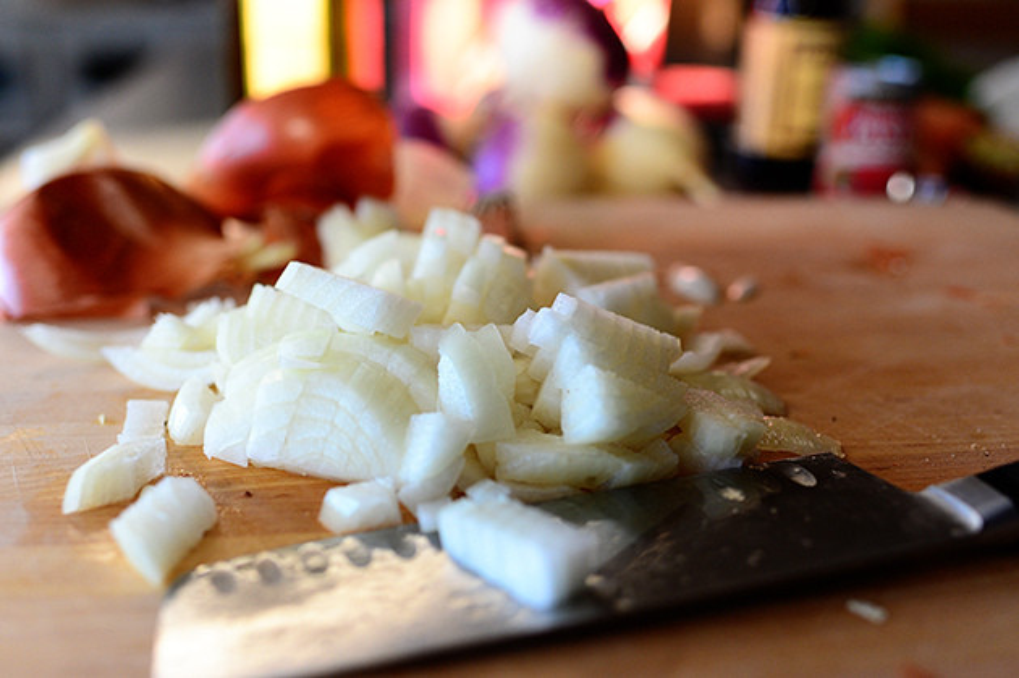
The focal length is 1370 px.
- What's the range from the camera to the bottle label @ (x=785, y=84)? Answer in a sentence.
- That's 870mm.
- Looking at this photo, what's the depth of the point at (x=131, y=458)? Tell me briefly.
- About 514mm from the camera.
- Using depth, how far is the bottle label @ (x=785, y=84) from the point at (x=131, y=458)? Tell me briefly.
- About 519mm.
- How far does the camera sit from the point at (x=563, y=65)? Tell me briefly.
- 827mm from the camera.
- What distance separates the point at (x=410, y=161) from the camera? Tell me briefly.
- 832mm or so.
